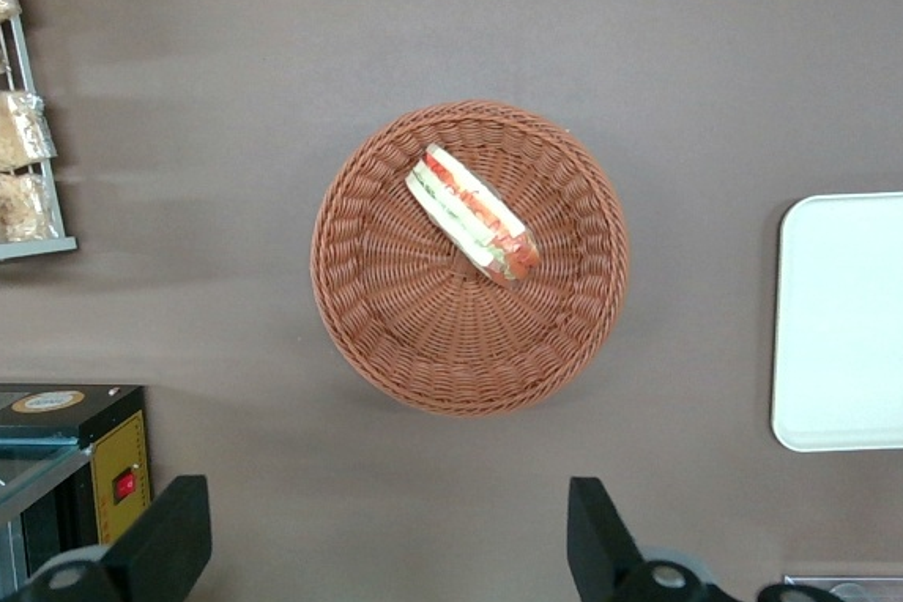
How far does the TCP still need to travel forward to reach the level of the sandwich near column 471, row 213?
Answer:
Roughly 36.0 cm ahead of the tips.
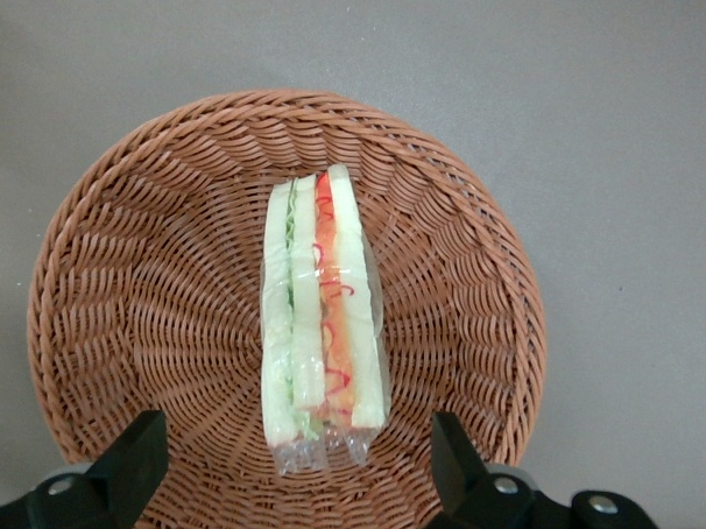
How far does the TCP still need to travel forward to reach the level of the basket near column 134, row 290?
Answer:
Roughly 14.0 cm ahead of the tips.
